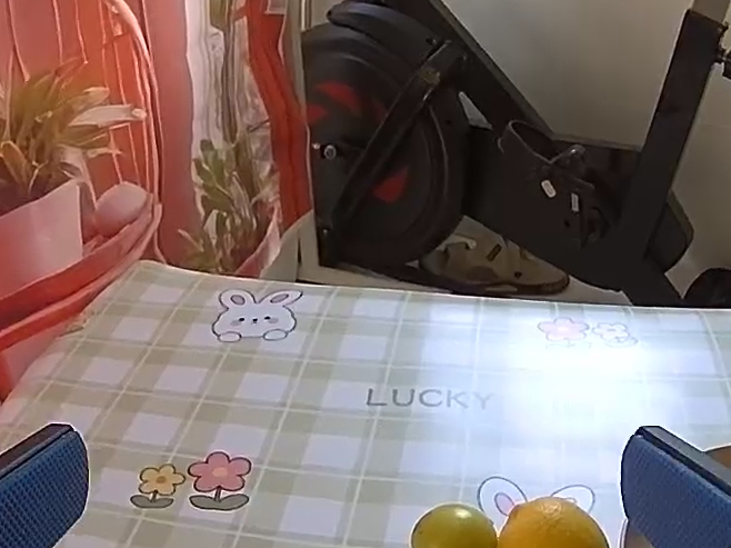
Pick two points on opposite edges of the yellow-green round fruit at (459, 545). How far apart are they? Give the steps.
Actual size ≈ 4.7 cm
Opposite edges: (410, 545), (497, 545)
Apparent size = 497 − 410 = 87 px
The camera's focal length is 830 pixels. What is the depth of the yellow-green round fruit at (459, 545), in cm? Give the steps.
Distance from the camera = focal length × actual size ÷ apparent size = 830 × 4.7 ÷ 87 = 44.8 cm
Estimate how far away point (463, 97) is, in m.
1.398
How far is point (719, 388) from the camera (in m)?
0.573
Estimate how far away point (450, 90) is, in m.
1.373
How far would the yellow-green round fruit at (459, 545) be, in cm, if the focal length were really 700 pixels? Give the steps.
Distance from the camera = focal length × actual size ÷ apparent size = 700 × 4.7 ÷ 87 = 37.8 cm
